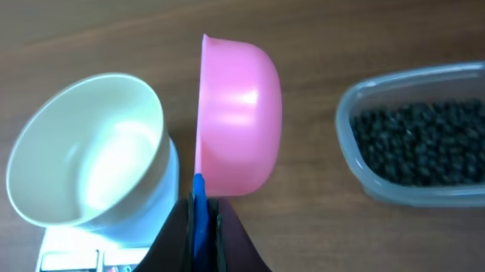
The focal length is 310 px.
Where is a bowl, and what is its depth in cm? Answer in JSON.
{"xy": [480, 80], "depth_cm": 27.4}
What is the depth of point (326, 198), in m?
0.309
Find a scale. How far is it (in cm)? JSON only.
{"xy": [104, 249], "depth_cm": 31.4}
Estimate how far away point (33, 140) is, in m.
0.335
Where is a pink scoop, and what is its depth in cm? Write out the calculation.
Location: (240, 94)
Opposite edges: (198, 115), (281, 120)
Size in pixels = √((281 - 198)² + (120 - 115)²) = 83 px
Actual size ≈ 2.8 cm
Distance from the camera = focal length × actual size / size in pixels = 310 × 2.8 / 83 = 10.5 cm
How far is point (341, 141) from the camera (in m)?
0.268
